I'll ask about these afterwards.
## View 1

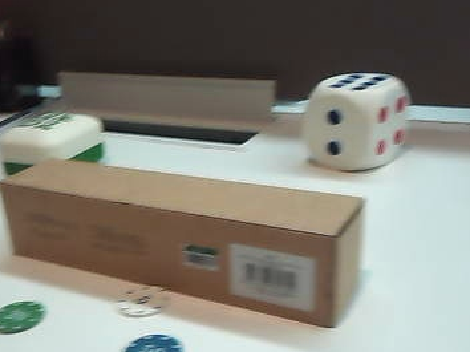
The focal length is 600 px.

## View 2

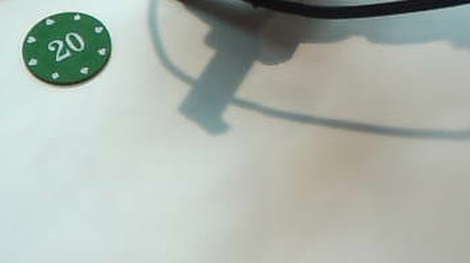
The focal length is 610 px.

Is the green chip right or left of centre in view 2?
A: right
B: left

B

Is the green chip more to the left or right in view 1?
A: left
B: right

A

